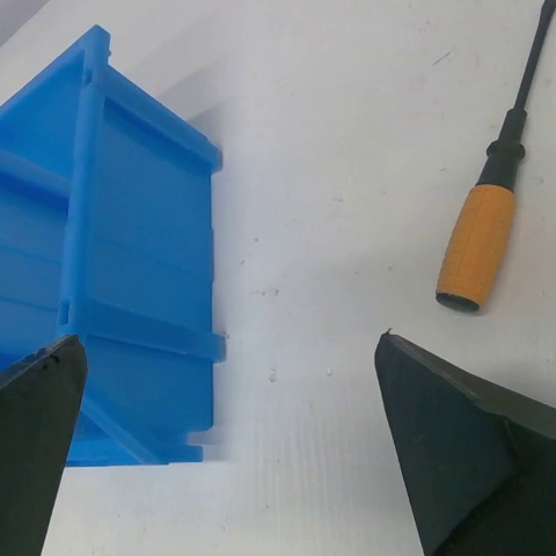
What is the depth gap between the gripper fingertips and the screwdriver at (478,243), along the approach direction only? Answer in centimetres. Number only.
6.2

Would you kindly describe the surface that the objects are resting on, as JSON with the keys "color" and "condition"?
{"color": "white", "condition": "flat, with small marks and specks"}

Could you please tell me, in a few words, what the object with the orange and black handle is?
A screwdriver

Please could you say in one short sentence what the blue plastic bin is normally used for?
It is normally used for storing and organizing items such as small parts.

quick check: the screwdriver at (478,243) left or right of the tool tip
right

